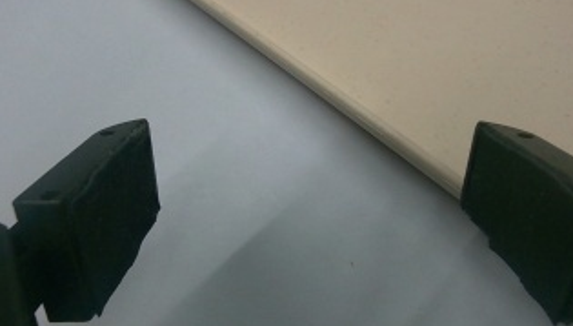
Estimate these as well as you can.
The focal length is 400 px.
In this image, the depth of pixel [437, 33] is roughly 5.8 in.
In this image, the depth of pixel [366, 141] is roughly 5.3 in.
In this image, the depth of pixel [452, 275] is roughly 4.3 in.
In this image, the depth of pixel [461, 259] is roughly 4.4 in.
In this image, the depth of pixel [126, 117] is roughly 6.1 in.
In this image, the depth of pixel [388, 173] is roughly 5.0 in.
